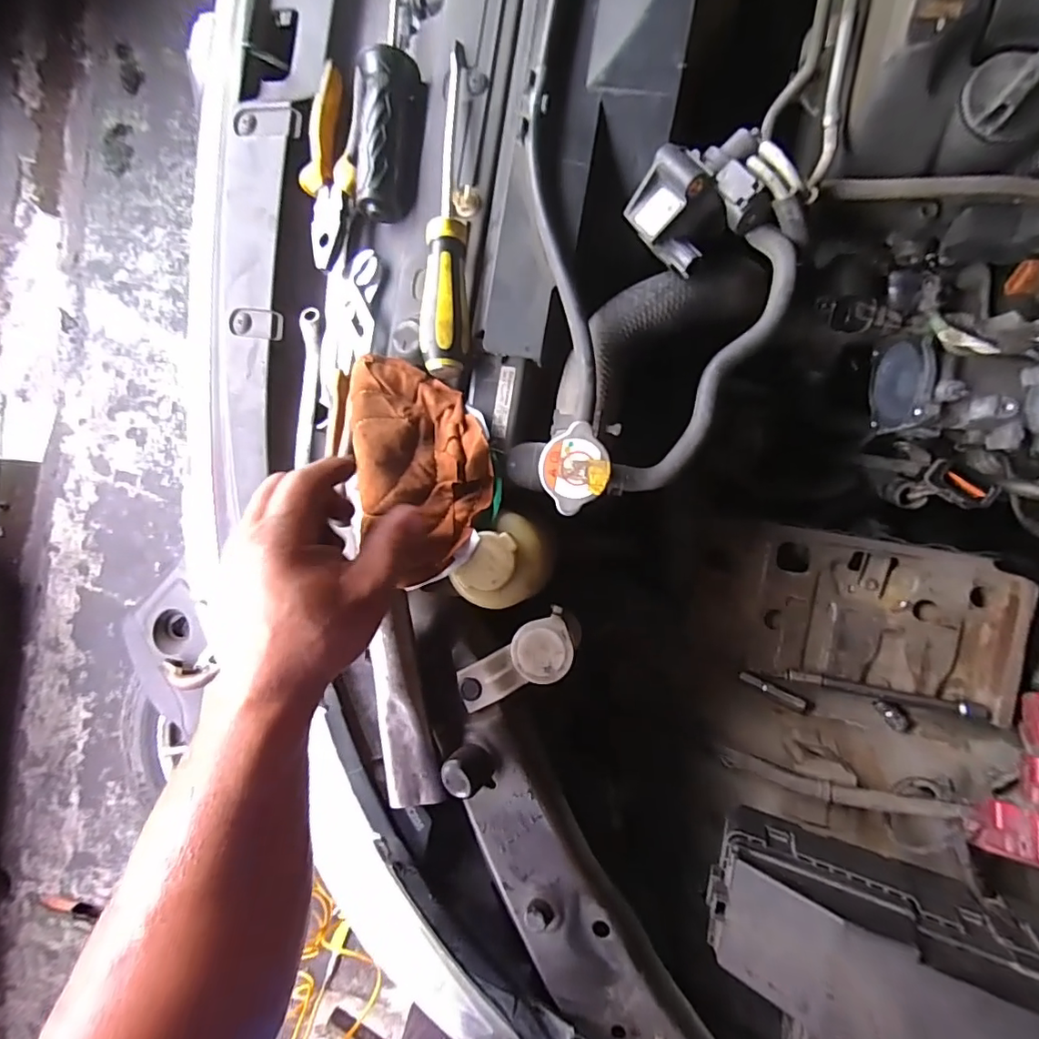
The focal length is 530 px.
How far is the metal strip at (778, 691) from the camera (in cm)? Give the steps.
Opposite edges: (739, 674), (808, 710)
True size across the line of sight ≈ 7.7 cm
Size in pixels = √((808 - 739)² + (710 - 674)²) = 78 px
Depth = focal length × true size / size in pixels = 530 × 7.7 / 78 = 52.3 cm
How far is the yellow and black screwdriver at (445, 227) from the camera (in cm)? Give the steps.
Opposite edges: (455, 42), (453, 387)
True size across the line of sight ≈ 24.1 cm
Size in pixels = √((455 - 453)² + (387 - 42)²) = 345 px
Depth = focal length × true size / size in pixels = 530 × 24.1 / 345 = 37.0 cm
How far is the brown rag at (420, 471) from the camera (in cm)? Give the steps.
Opposite edges: (404, 360), (417, 586)
True size across the line of sight ≈ 15.7 cm
Size in pixels = √((417 - 404)² + (586 - 360)²) = 226 px
Depth = focal length × true size / size in pixels = 530 × 15.7 / 226 = 36.8 cm
